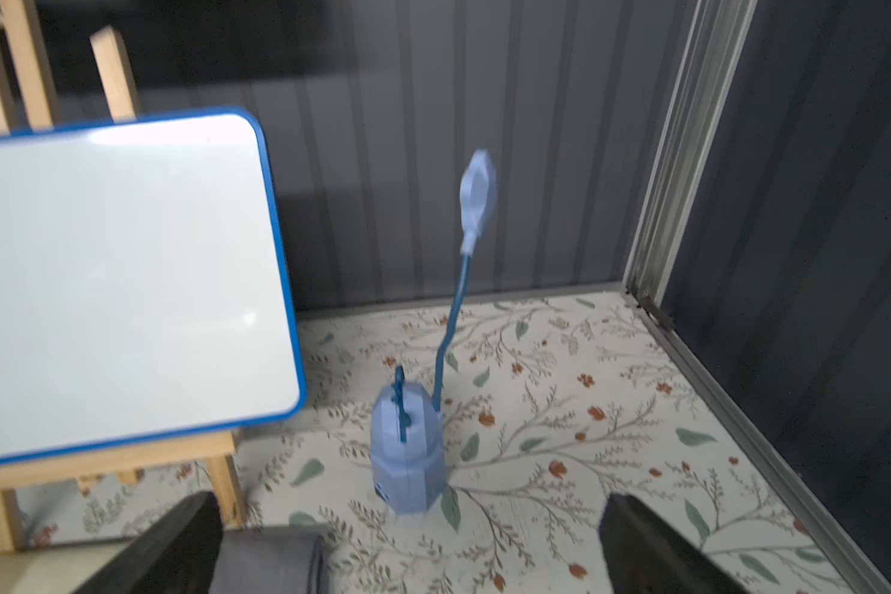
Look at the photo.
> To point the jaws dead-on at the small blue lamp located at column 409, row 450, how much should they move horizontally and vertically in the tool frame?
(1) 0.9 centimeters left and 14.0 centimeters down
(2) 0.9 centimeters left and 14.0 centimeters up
1
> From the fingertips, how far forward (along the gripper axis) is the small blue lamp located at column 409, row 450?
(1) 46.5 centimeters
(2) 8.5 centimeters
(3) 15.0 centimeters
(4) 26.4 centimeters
3
